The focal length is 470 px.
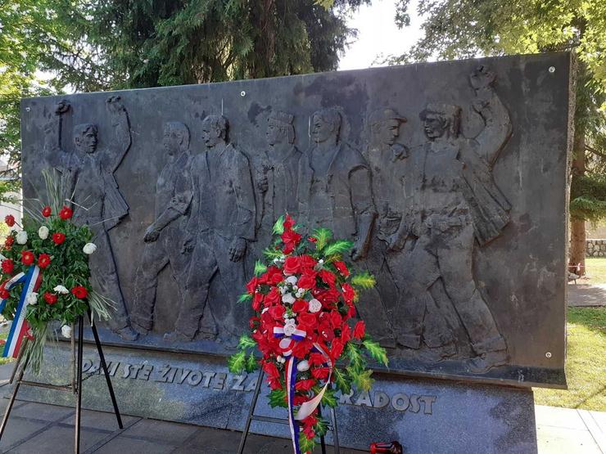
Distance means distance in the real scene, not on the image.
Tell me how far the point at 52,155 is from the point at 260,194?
7.96 ft

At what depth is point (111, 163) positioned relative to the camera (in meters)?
4.73

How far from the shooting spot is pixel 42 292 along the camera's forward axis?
3.52 meters

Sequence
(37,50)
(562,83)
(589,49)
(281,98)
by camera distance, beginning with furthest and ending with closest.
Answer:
(37,50) > (589,49) > (281,98) > (562,83)

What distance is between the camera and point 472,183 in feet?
11.9

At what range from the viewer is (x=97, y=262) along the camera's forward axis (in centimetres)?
477

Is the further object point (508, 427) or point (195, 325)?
point (195, 325)

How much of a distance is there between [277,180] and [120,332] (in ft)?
7.33

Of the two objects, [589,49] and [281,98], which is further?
[589,49]

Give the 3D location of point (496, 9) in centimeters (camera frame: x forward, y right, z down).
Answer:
(750, 309, -348)

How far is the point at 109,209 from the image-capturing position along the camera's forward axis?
4742 millimetres

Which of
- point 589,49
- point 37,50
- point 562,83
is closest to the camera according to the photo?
point 562,83

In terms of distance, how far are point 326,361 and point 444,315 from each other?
4.73 ft

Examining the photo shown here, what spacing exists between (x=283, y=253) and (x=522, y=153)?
2014 millimetres

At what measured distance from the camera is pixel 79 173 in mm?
4832

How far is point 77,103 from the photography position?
490 centimetres

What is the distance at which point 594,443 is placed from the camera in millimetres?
3828

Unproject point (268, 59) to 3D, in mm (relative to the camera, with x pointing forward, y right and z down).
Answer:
(8961, -664, -3204)

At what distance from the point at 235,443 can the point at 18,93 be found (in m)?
13.4

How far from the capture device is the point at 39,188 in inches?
198

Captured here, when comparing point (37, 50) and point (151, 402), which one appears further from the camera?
point (37, 50)

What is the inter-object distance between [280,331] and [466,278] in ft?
5.70

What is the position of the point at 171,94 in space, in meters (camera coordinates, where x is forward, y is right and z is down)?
(4.54, -1.27, -1.28)
